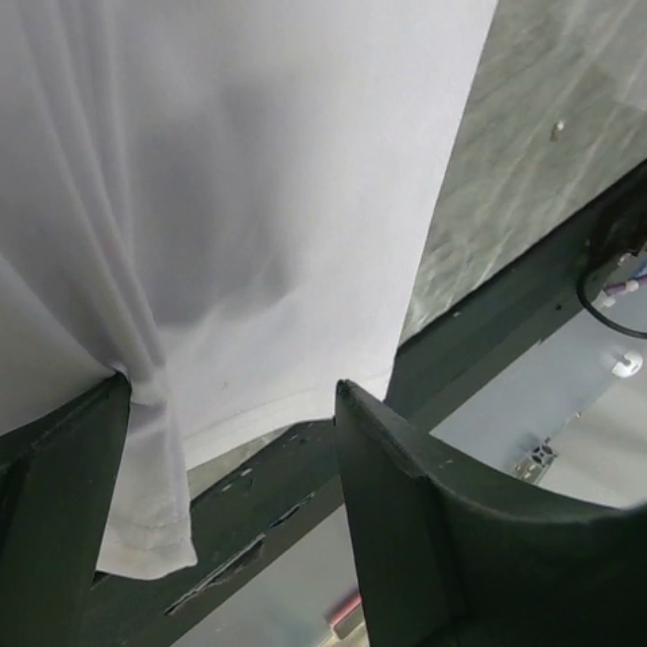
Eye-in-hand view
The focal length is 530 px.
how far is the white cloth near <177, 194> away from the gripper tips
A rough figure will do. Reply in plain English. Straight-line range from the fingertips to the white cloth near <177, 194>: 56 mm.
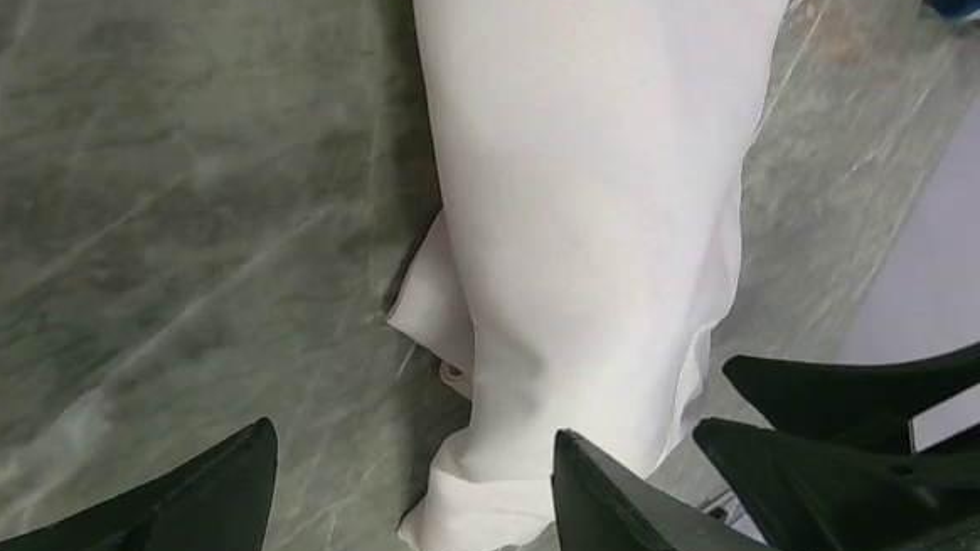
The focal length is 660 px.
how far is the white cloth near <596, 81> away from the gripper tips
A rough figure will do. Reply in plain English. Straight-line range from the fingertips to the white cloth near <596, 81>: 90 mm.
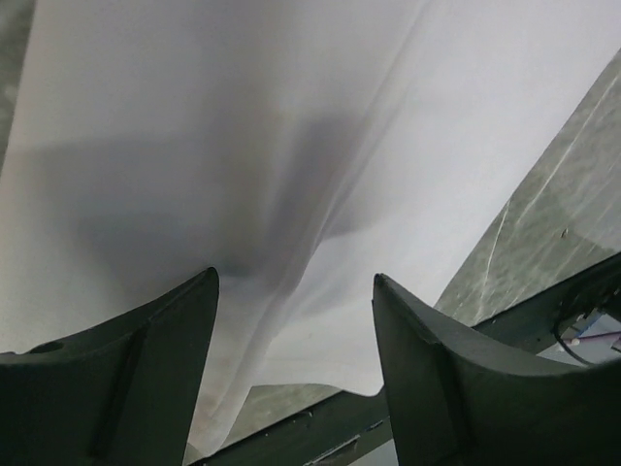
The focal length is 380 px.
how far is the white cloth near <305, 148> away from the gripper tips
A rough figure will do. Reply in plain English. Straight-line range from the fingertips to the white cloth: 51 mm.
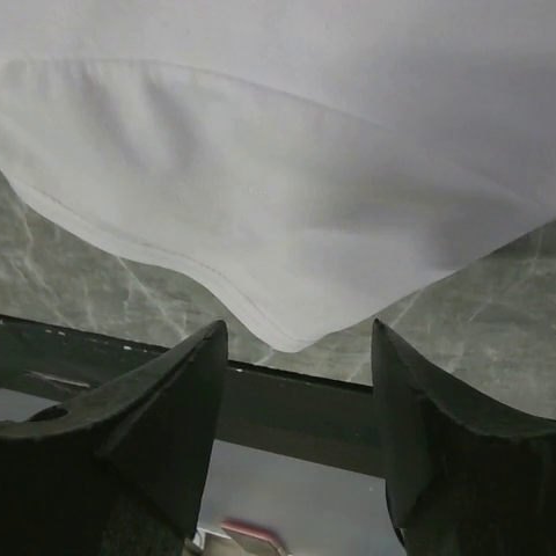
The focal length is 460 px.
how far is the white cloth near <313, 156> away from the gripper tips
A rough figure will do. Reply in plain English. Straight-line range from the fingertips to the white cloth: 57 mm.
